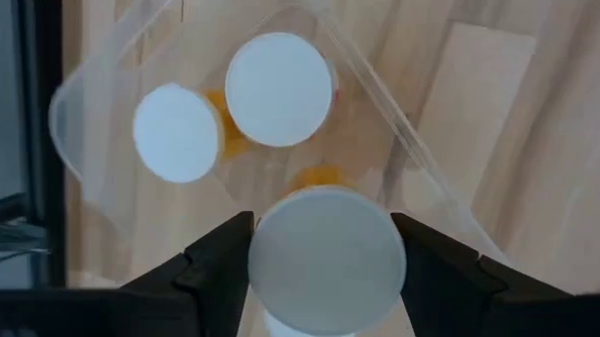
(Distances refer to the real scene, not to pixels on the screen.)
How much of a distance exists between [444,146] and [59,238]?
29.5 centimetres

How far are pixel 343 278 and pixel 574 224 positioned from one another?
0.557 ft

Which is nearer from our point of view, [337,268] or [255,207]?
[337,268]

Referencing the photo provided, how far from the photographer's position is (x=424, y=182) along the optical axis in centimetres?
19.3

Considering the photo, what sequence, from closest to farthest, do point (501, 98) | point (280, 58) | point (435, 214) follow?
1. point (280, 58)
2. point (501, 98)
3. point (435, 214)

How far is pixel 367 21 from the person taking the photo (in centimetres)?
17.9

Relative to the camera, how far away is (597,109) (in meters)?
0.166

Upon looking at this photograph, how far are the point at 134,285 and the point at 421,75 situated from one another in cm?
17.0

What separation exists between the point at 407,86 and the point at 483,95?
3.9 centimetres

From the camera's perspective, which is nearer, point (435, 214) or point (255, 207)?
point (435, 214)

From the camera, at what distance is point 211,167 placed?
0.144 m

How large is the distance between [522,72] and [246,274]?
17.0cm

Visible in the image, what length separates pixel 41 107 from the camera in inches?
8.94

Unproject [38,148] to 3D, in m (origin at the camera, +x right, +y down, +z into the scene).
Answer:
(-0.190, -0.014, 0.233)

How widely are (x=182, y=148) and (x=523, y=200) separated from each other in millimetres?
184

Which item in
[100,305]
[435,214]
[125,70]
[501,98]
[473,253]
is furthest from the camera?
[125,70]

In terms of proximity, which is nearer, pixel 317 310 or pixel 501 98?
pixel 317 310

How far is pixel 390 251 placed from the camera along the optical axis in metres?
0.084

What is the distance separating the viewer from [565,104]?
16.8cm

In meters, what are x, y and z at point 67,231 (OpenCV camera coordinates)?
(-0.196, 0.053, 0.269)

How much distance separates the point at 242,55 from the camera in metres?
0.126

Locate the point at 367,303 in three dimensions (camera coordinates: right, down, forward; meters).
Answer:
(0.018, 0.036, 0.086)

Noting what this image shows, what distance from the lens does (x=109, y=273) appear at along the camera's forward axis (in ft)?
0.885
